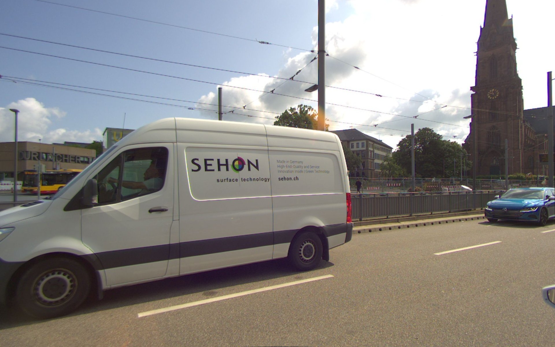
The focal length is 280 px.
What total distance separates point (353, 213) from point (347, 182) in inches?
23.9

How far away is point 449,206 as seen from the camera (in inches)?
521

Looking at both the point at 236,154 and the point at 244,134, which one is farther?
the point at 244,134

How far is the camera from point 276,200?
4868 mm

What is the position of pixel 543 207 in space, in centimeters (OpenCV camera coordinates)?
(1062, 124, 1144)

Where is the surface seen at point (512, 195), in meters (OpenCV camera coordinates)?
(11.27, 0.93, 13.80)

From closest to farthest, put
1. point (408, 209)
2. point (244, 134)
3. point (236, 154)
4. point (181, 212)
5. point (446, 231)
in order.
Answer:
point (181, 212) → point (236, 154) → point (244, 134) → point (446, 231) → point (408, 209)

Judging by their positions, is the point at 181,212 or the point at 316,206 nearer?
the point at 181,212

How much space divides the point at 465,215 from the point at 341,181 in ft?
33.5

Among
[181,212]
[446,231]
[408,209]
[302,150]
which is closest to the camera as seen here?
[181,212]

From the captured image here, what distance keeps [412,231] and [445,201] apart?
195 inches

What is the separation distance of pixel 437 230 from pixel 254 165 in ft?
25.0

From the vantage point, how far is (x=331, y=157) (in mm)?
5669

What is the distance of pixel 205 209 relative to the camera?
426cm

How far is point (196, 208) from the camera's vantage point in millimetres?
4209

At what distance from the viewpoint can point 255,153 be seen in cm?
482

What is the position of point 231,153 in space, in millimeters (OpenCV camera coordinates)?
(-797, -348, 4661)

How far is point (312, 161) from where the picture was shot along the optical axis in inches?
213

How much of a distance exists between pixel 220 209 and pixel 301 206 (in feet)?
4.90

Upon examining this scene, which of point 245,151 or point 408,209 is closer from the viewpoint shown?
point 245,151

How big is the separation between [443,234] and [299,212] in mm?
6075

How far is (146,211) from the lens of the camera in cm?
426

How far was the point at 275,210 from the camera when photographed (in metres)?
4.85
